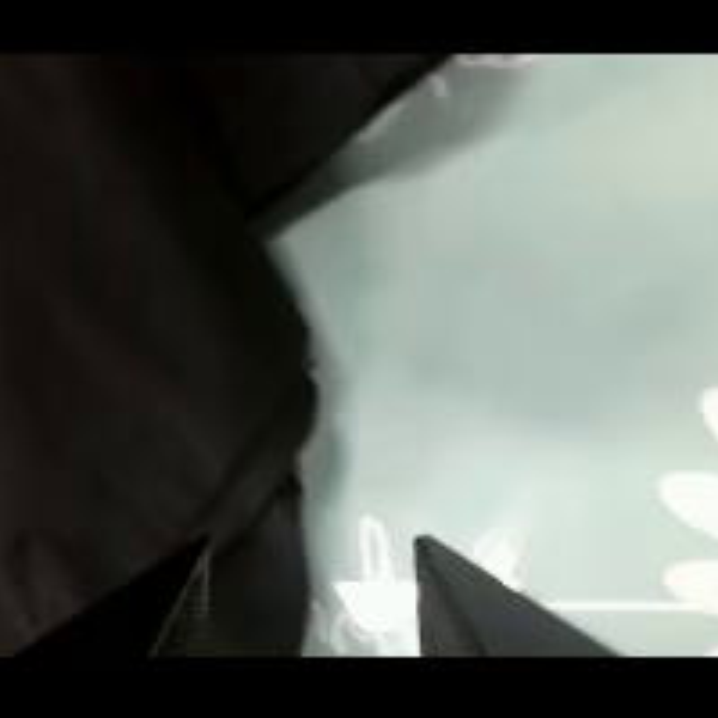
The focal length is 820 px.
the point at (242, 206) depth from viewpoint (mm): 199
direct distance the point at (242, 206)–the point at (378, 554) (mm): 103
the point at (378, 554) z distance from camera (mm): 231
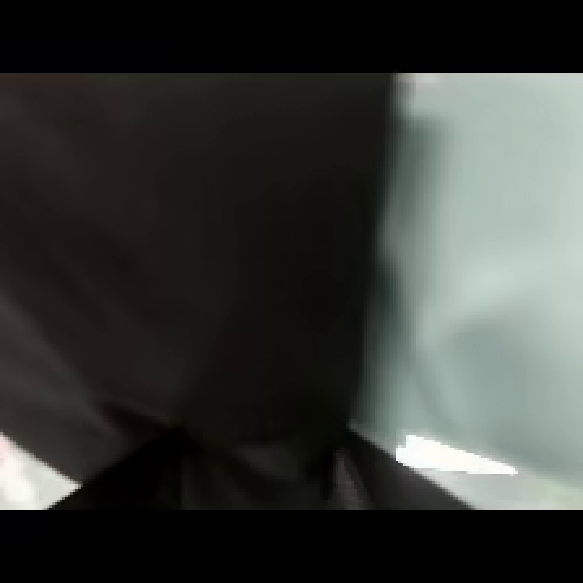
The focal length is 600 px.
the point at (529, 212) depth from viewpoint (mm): 107
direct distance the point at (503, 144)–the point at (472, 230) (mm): 17
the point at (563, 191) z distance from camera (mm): 102
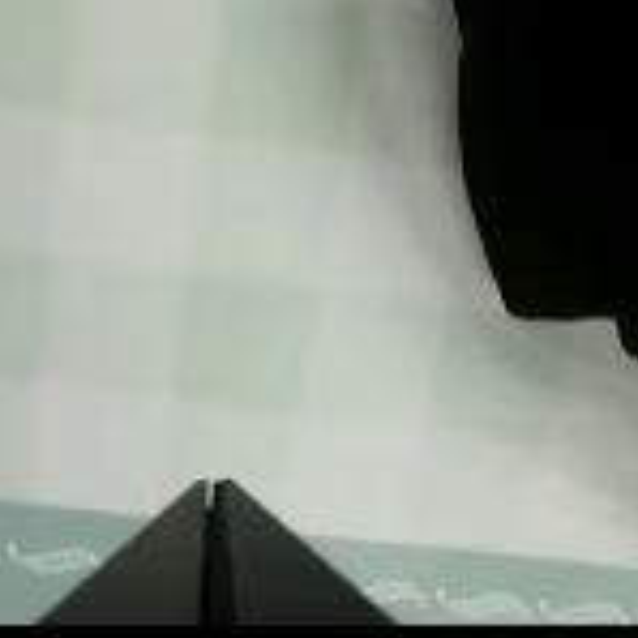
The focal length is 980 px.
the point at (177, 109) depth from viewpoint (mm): 284
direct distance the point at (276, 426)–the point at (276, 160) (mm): 86
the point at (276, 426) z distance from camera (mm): 319
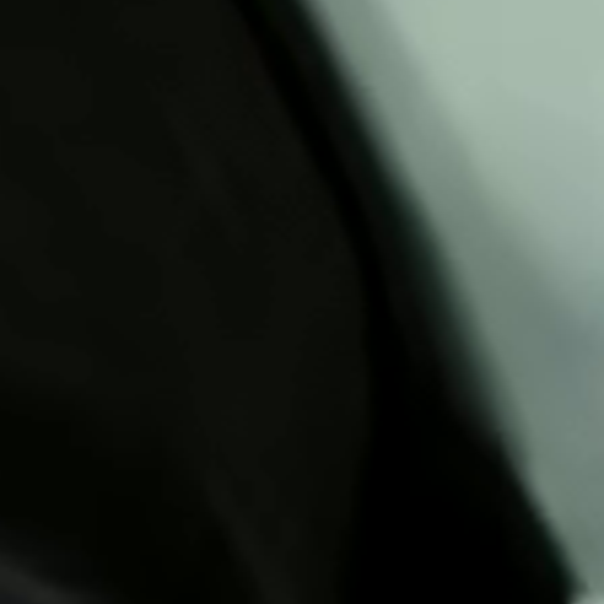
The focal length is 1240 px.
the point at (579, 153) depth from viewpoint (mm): 138
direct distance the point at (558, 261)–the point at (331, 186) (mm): 30
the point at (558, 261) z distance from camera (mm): 148
